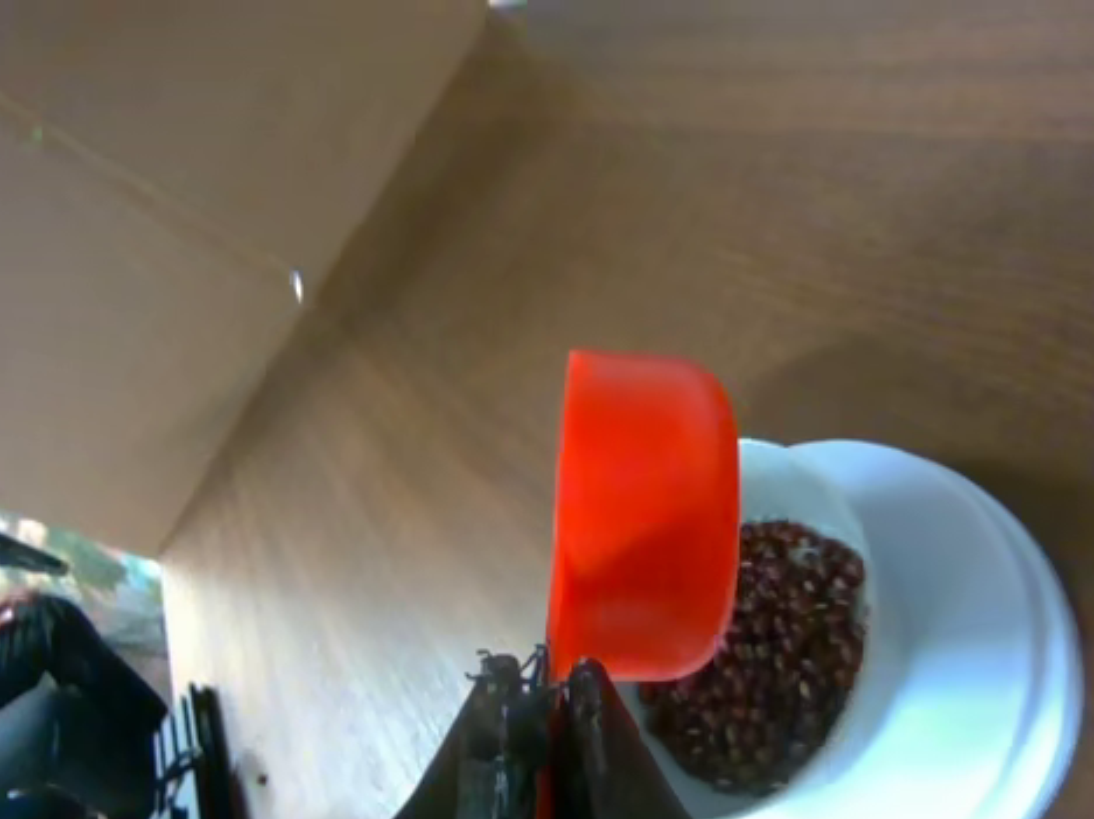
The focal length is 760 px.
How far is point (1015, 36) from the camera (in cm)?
35.0
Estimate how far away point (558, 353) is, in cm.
50.7
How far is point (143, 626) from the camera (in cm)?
240.3
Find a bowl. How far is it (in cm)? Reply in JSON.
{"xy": [784, 491], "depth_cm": 25.8}
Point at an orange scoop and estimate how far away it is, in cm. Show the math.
Pixel: (649, 479)
Endpoints: (637, 680), (657, 359)
Apparent span = √((657 − 637)² + (680 − 359)²) = 322 px
Physical span ≈ 5.2 cm
Depth = focal length × physical span ÷ apparent span = 760 × 5.2 ÷ 322 = 12.3 cm
